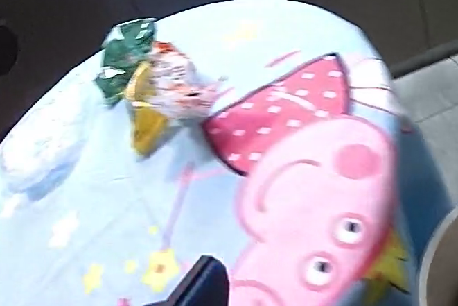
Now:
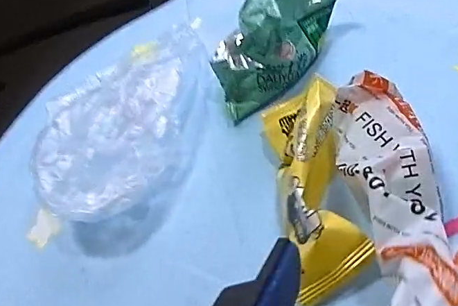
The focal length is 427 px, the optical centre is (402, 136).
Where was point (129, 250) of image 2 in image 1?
[59, 185]
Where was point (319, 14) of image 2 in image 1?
[148, 38]
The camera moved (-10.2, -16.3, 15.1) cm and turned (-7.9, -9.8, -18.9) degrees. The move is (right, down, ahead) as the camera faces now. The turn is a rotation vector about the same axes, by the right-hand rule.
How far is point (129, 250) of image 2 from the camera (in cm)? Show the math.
In image 1: (59, 185)
Lens distortion: too large to triangulate
Estimated depth ≈ 20.2 cm
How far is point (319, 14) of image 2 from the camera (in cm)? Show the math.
In image 1: (148, 38)
Lens distortion: too large to triangulate
Estimated depth ≈ 28.6 cm
